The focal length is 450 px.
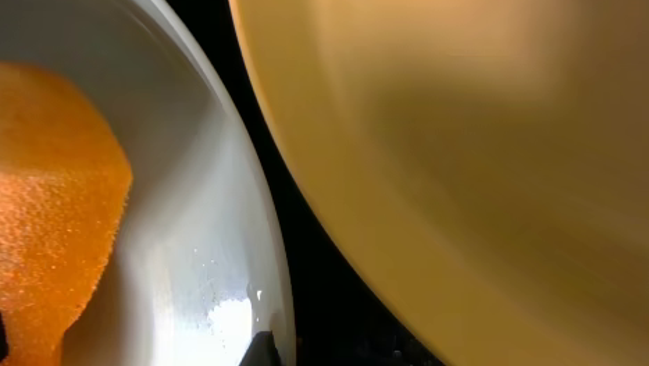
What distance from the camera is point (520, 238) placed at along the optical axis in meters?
0.084

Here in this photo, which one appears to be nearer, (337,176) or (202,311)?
(337,176)

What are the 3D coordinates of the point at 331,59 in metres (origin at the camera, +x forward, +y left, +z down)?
(0.086, -0.001, -0.023)

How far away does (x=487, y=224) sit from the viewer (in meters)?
0.084

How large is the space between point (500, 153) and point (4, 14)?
11.5cm

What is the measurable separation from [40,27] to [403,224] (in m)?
0.096

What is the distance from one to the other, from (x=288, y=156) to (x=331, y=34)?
2.7 centimetres

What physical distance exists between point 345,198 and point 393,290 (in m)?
0.017

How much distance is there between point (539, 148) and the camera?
84 millimetres

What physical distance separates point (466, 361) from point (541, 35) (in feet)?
0.185

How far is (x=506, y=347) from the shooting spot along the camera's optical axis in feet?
0.242

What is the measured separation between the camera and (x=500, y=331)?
2.95 inches

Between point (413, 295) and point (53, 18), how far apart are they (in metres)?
0.101

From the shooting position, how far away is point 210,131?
0.332ft

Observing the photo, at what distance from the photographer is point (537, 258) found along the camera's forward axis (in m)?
0.083

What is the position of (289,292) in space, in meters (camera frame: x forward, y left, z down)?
(0.095, 0.008, 0.023)

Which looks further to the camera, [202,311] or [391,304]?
[202,311]

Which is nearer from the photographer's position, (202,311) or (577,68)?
(577,68)

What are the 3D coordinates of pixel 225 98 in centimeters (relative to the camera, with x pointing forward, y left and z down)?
(9.8, 2.2, -1.8)

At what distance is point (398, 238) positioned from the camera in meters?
0.079

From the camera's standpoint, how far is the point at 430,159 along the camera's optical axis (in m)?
0.087
